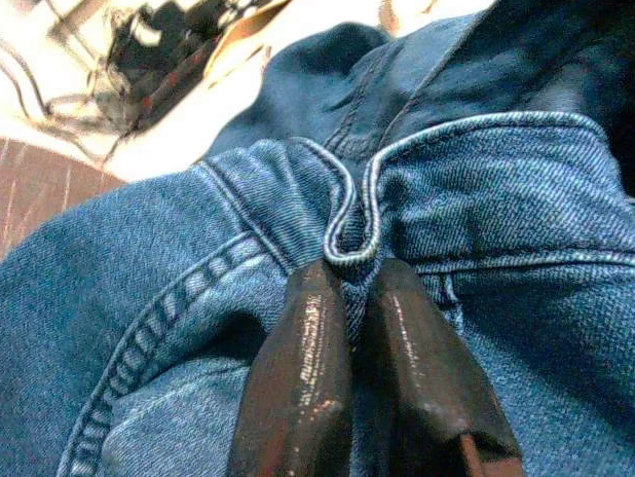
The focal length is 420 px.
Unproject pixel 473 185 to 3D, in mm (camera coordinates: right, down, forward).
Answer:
(35, -12, 93)

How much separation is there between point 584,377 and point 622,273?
0.02 metres

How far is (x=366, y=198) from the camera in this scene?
9.7cm

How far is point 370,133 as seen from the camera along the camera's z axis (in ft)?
0.56

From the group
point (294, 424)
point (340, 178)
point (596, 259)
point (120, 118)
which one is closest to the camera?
point (294, 424)

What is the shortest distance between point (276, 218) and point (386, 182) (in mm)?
31

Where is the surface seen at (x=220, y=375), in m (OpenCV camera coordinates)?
(-0.024, 0.034, 0.105)

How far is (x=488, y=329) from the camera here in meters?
0.09

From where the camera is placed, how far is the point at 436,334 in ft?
0.22

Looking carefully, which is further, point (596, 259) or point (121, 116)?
point (121, 116)

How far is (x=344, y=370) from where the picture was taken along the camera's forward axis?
6.3cm

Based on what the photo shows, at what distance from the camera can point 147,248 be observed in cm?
11.7

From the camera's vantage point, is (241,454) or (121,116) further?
(121,116)

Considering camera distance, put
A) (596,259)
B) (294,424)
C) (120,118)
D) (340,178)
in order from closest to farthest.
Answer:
(294,424), (596,259), (340,178), (120,118)

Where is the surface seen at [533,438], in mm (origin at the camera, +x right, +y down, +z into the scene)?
(41, 38, 79)

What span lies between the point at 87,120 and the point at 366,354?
652mm

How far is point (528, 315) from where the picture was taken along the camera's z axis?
0.08 meters

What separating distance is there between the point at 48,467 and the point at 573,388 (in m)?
0.13

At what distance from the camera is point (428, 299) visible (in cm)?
7.8

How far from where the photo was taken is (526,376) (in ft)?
0.28

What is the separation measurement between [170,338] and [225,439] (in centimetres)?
3.0

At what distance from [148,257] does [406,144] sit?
0.246ft
